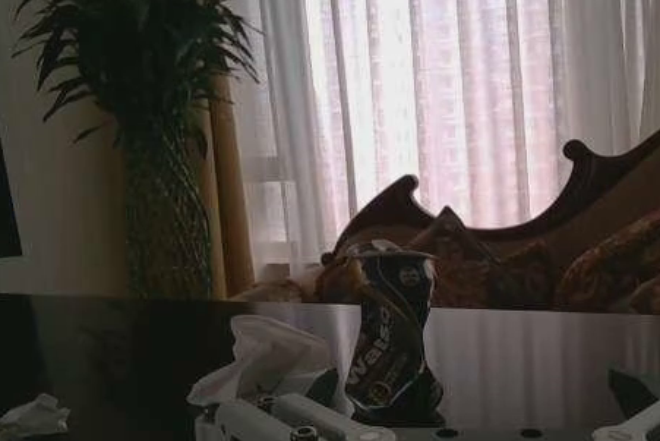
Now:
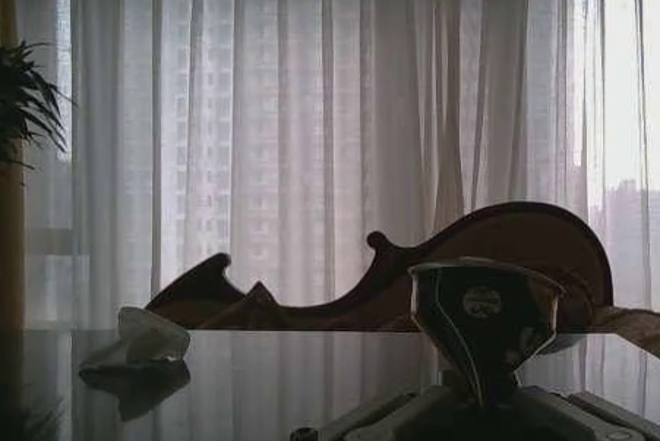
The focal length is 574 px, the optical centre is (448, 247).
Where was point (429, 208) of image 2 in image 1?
[634, 105]
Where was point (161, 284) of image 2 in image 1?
[357, 206]
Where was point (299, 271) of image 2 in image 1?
[490, 186]
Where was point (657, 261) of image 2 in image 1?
out of view
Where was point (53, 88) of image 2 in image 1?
[241, 20]
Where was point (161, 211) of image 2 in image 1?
[352, 133]
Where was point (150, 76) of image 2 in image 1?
out of view
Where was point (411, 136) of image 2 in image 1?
[610, 20]
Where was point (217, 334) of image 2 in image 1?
hidden
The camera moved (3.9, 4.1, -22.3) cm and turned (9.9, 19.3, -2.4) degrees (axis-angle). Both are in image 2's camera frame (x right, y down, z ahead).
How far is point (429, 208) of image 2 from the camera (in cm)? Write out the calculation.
In image 1: (634, 105)
Lens distortion: small
Without the rotation = (634, 105) rotated by (-9.9, -19.3, 2.4) degrees = (435, 215)
Disparity in y = 215 - 208 = 7 px, too small to triangulate
Depth by eye: about 256.1 cm
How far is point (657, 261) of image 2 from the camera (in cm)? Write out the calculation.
In image 1: out of view, so can't triangulate
Depth by eye: about 254.5 cm
